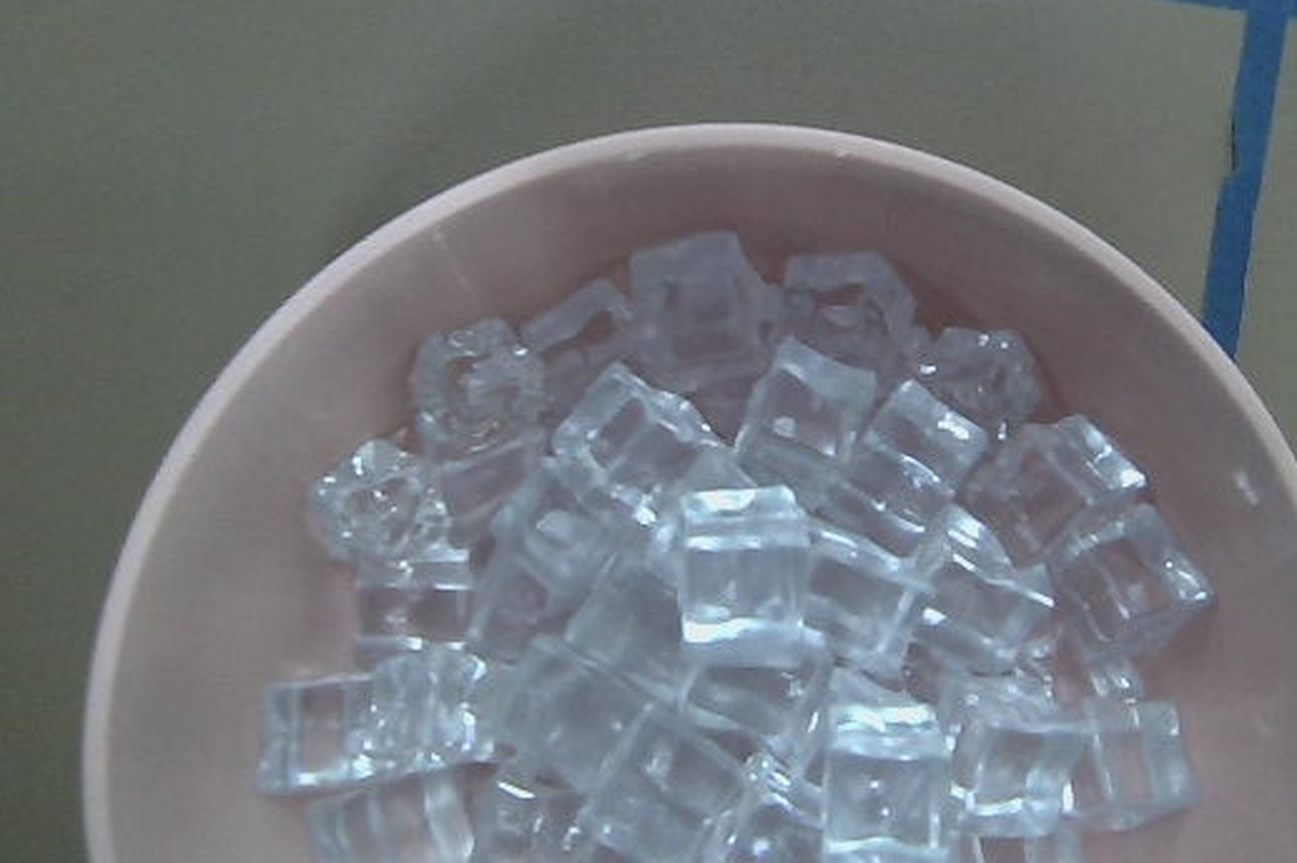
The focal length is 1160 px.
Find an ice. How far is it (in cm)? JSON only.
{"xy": [387, 839], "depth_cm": 22.6}
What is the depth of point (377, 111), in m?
0.27
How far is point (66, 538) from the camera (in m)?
0.27
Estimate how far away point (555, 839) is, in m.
0.23
